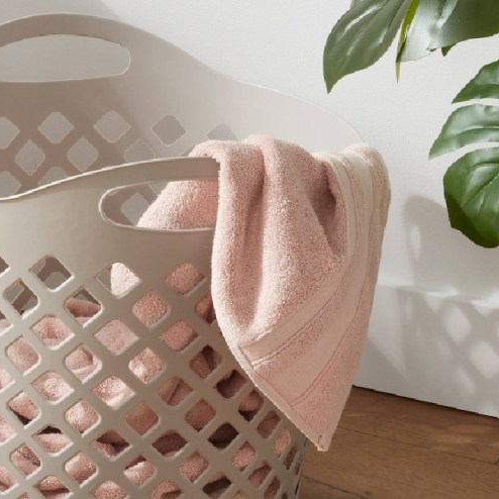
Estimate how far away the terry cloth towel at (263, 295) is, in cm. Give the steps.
Edges: (320, 154), (320, 452)
Actual span ≈ 24.4 cm
Apparent span = 452 − 154 = 298 px
Focal length ≈ 2320 px
Distance = focal length × actual span ÷ apparent span = 2320 × 24.4 ÷ 298 = 190.0 cm
